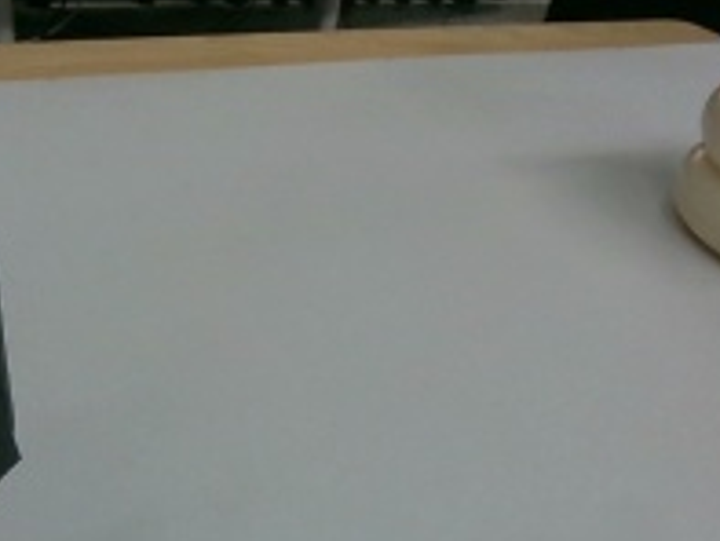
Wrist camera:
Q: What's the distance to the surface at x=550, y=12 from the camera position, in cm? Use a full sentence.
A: From the lens, the surface at x=550, y=12 is about 161.9 centimeters away.
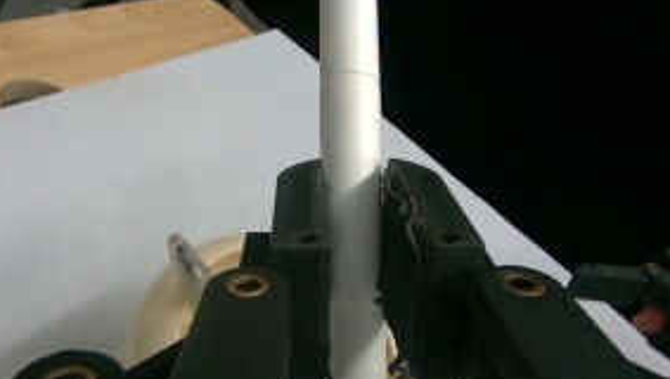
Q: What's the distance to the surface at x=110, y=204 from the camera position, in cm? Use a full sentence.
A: From the lens, the surface at x=110, y=204 is about 28.8 centimeters away.
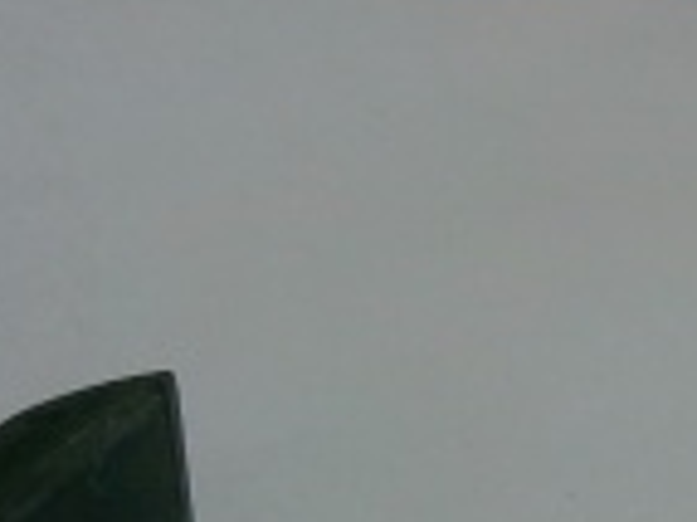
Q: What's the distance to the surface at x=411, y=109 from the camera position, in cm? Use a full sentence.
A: From the lens, the surface at x=411, y=109 is about 30.4 centimeters away.
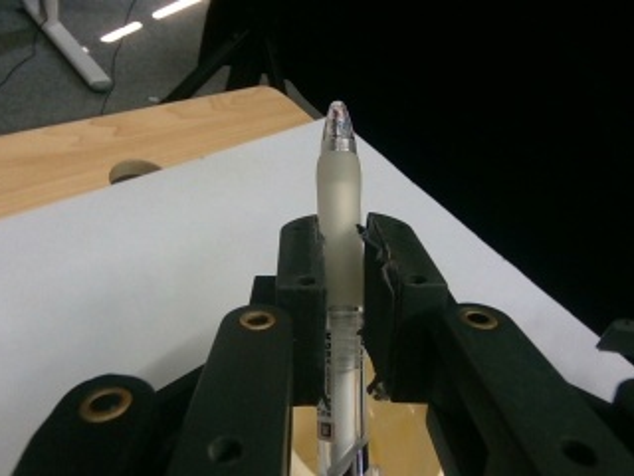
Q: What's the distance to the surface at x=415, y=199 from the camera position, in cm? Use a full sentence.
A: From the lens, the surface at x=415, y=199 is about 46.9 centimeters away.
